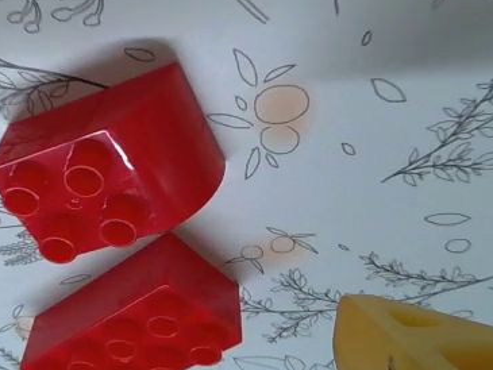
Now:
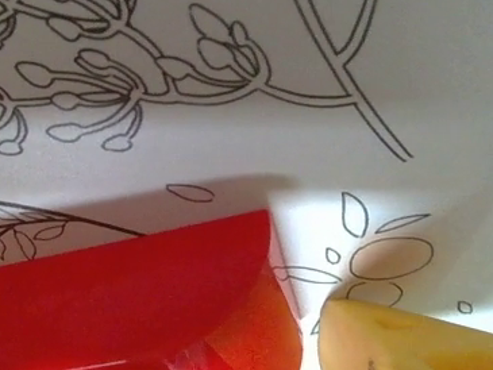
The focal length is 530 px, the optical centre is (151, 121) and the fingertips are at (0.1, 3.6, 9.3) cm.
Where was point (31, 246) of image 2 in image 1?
[49, 102]
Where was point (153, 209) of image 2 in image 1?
[118, 69]
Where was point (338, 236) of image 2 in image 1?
[240, 86]
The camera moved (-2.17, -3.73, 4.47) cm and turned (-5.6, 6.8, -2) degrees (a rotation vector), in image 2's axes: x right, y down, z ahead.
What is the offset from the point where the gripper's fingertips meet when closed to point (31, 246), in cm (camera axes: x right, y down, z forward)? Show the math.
Same point in image 1: (49, 102)
Lens distortion: small
Corrected for the turn = (49, 102) rotated by (5.6, -6.8, 2) degrees = (-18, 43)
Disparity in y = 43 - 246 = -203 px
Pixels from centre = 43 - 121 = -78 px
Depth = (focal length × move down - pixels from centre × move ahead) / disparity = (530 × (-3.73) - (-78) × 4.47) / (-203) = (-1976.9 - (-348.66)) / (-203) = -1628.24 / (-203) = 8.0 cm
Right of the camera = (x - centre x) × depth / focal length = (31 - 151) × 8.0 / 530 = -1.8 cm
Down from the camera = (y - centre y) × depth / focal length = (246 - 121) × 8.0 / 530 = 1.9 cm
From the fingertips = (right, down, depth) - fingertips = (-1.8, 1.9, 8.0) - (0.1, 3.6, 9.3) = (-1.9, -1.7, -1.3) cm
If I closed now, would that point be between the fingertips? no
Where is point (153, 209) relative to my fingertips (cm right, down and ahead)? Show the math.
Same point in image 1: (118, 69)
Lens distortion: small
Corrected for the turn = (118, 69) rotated by (5.6, -6.8, 2) degrees = (56, 13)
Disparity in y = 13 - 209 = -196 px
Pixels from centre = 13 - 121 = -108 px
Depth = (focal length × move down - pixels from centre × move ahead) / disparity = (530 × (-3.73) - (-108) × 4.47) / (-196) = (-1976.9 - (-482.76)) / (-196) = -1494.14 / (-196) = 7.6 cm
Right of the camera = (x - centre x) × depth / focal length = (153 - 151) × 7.6 / 530 = 0.0 cm
Down from the camera = (y - centre y) × depth / focal length = (209 - 121) × 7.6 / 530 = 1.3 cm
From the fingertips = (right, down, depth) - fingertips = (0.0, 1.3, 7.6) - (0.1, 3.6, 9.3) = (-0.1, -2.3, -1.7) cm
If I closed now, would that point be between the fingertips? no
